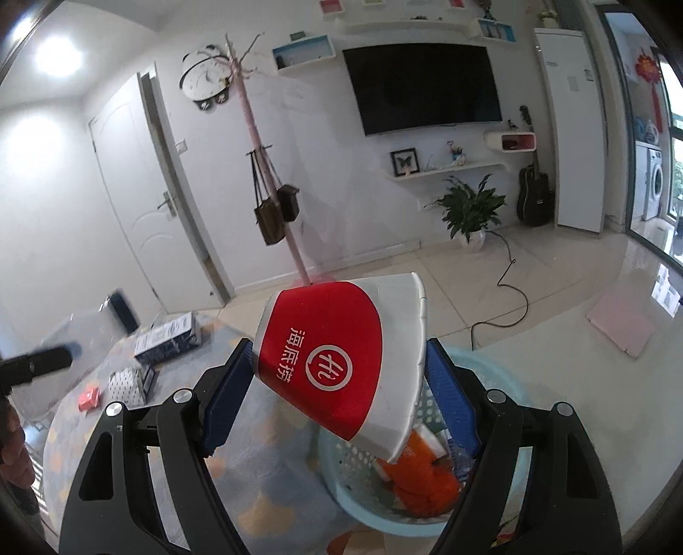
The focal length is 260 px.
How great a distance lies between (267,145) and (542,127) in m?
2.178

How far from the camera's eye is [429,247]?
75.09 inches

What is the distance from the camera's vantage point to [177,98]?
1236mm

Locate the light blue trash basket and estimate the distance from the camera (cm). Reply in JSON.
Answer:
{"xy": [342, 465], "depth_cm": 27.1}

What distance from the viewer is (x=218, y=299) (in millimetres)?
1928

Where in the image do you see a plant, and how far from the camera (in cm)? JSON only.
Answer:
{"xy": [470, 214], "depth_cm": 146.7}

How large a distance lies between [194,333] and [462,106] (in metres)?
1.889

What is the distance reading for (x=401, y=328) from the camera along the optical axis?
11.2 cm

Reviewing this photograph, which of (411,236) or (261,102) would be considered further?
(411,236)

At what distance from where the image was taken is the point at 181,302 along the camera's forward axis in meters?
2.016

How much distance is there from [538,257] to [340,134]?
1560 millimetres

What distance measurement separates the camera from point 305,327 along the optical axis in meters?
0.108

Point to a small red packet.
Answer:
(90, 398)

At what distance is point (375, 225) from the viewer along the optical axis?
1835 mm

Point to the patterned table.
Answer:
(265, 504)

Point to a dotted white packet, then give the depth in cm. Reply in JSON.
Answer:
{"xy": [128, 384], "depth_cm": 27.4}

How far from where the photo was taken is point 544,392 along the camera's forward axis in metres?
0.420

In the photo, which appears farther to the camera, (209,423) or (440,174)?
(440,174)

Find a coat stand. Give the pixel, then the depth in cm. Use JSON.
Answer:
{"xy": [250, 118], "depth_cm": 122.3}

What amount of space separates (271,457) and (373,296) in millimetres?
205

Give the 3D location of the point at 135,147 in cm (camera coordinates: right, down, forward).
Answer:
(-148.0, -93.4, 128.2)

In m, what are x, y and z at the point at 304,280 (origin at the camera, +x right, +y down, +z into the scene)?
(-0.250, 0.020, 1.771)

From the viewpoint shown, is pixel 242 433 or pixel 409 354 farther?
pixel 242 433
